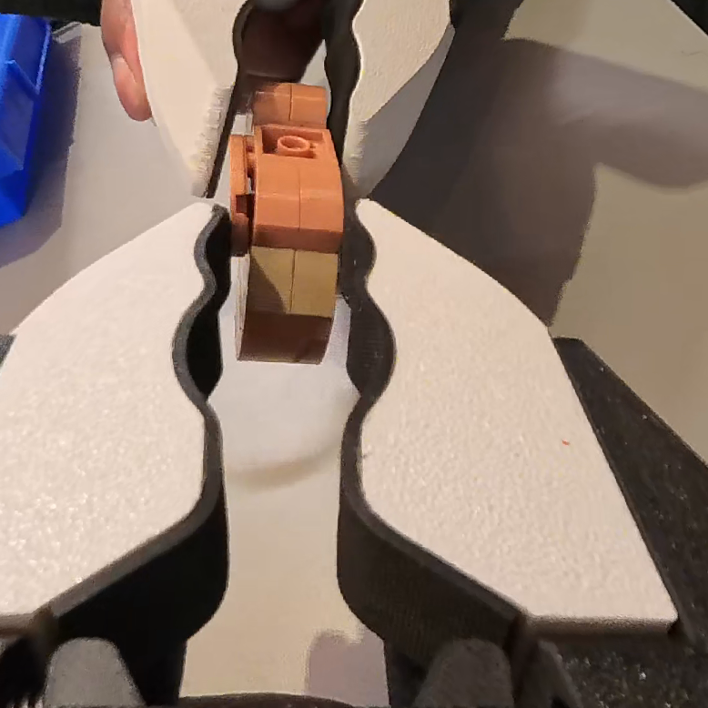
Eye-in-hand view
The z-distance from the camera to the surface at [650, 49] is 26.8 centimetres.
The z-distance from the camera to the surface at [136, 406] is 8.2 centimetres.
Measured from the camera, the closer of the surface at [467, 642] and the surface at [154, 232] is the surface at [467, 642].
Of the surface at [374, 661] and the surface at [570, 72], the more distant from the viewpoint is the surface at [570, 72].
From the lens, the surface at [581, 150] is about 25.0 centimetres away.
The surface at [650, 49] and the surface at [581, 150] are 5.6 centimetres apart.
